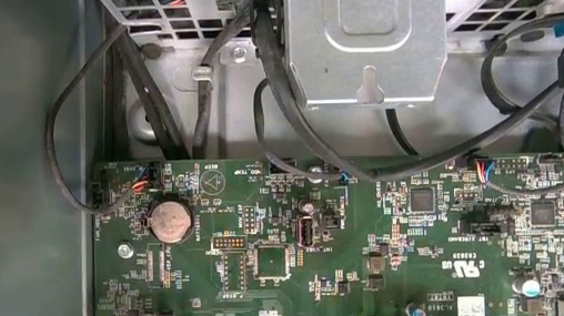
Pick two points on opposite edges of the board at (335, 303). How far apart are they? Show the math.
True size ≈ 22.5 cm
Endpoints: (96, 303), (555, 303)
Size in the image = 555 - 96 = 459 px
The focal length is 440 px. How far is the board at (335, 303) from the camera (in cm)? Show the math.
Depth = focal length * true size / size in the image = 440 * 22.5 / 459 = 21.6 cm
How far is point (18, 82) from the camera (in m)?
0.161
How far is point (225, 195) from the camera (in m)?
0.218
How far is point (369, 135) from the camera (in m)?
0.229
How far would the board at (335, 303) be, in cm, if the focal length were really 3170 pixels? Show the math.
Depth = focal length * true size / size in the image = 3170 * 22.5 / 459 = 155.4 cm
